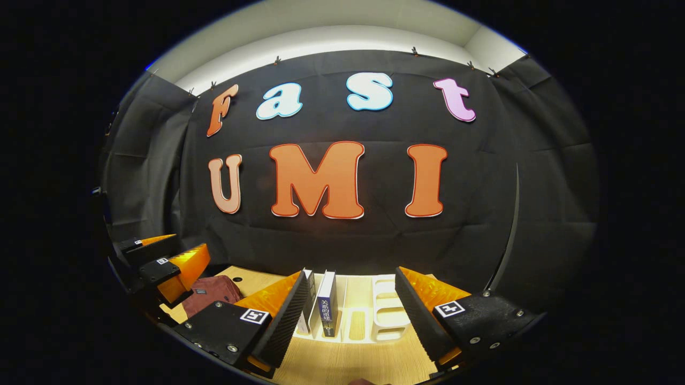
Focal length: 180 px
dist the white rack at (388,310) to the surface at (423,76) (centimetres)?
102.7
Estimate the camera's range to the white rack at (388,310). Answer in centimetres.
34.2
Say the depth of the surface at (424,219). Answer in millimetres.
596
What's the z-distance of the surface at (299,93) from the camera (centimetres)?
62.1
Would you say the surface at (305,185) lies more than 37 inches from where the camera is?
no
